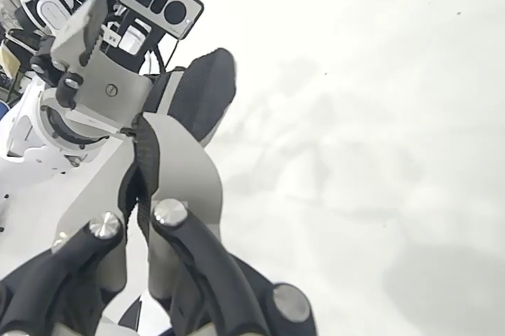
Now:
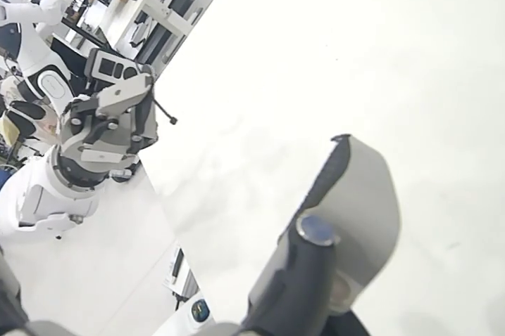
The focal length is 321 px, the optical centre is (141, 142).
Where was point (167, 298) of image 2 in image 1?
hidden
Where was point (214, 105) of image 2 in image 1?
[248, 59]
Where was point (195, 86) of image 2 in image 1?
[224, 31]
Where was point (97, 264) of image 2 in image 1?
hidden
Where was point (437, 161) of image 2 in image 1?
out of view
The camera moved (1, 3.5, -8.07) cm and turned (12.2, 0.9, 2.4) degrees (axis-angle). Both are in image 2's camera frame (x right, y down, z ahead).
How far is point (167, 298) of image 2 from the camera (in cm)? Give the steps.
Same point in image 1: hidden, so can't triangulate
Depth ~ 151.4 cm
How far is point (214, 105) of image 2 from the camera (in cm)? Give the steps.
Same point in image 1: (248, 59)
Lens distortion: small
With the camera's turn undone = (248, 59) rotated by (-12.2, -0.9, -2.4) degrees = (237, 125)
Parallax in x = 237 - 214 = 23 px
Pixels from centre = 237 - 141 = 96 px
Depth = (focal length * move right - pixels from centre * move ahead) / parallax = (321 * 1 - 96 * (-8.07)) / 23 = (321 - (-774.72)) / 23 = 1095.72 / 23 = 47.6 cm
